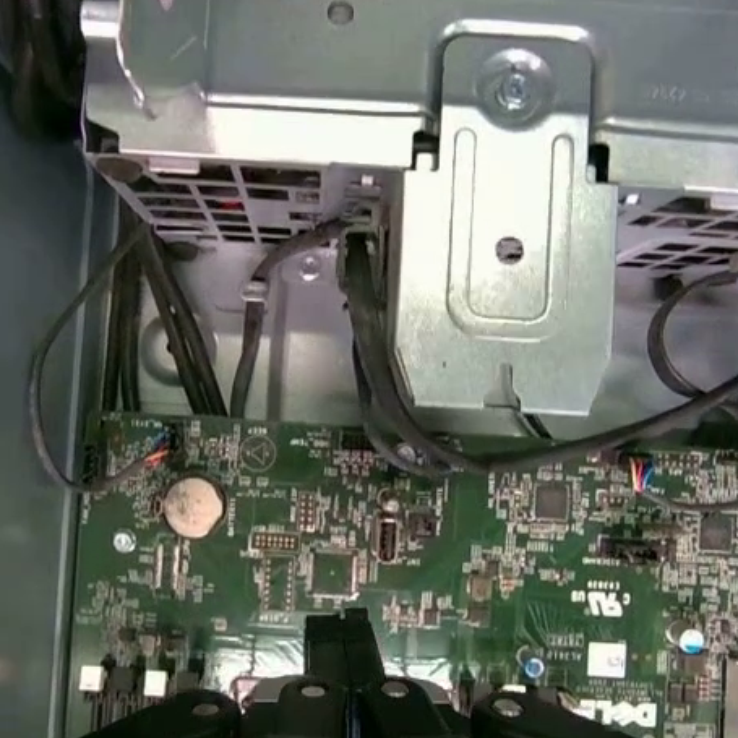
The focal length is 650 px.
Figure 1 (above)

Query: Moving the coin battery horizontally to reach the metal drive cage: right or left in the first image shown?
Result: Right.
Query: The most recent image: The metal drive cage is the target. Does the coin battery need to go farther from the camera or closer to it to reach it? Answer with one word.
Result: Closer.
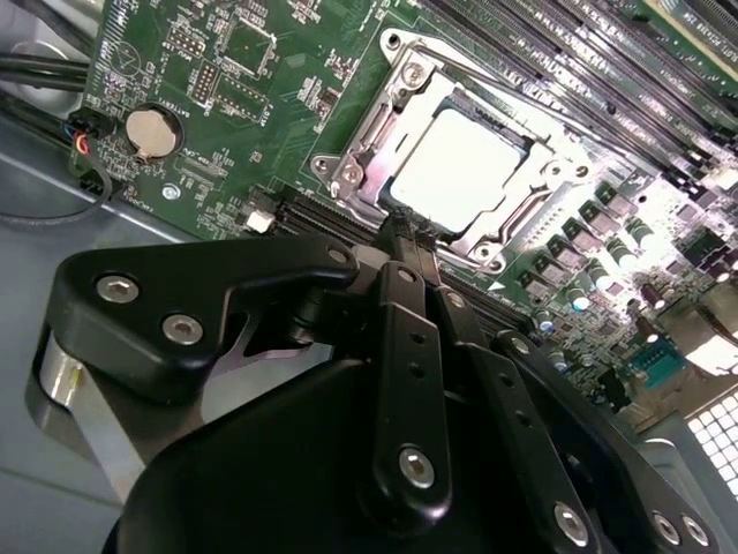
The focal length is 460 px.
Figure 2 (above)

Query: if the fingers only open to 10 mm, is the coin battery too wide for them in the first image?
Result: Yes.
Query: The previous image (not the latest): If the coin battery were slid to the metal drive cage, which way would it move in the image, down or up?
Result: Up.
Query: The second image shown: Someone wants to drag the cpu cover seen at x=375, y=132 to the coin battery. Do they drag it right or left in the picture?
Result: Left.
